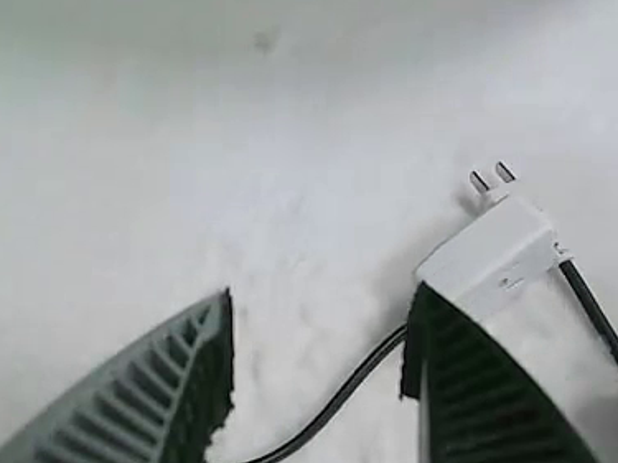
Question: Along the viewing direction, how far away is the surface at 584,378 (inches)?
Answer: 9.3 in.

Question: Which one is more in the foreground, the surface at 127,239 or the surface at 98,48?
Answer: The surface at 127,239.

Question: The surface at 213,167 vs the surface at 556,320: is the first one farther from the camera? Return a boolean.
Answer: True

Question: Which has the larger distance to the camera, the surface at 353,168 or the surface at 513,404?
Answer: The surface at 353,168.

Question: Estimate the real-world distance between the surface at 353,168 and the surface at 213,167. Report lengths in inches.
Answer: 2.1 in.

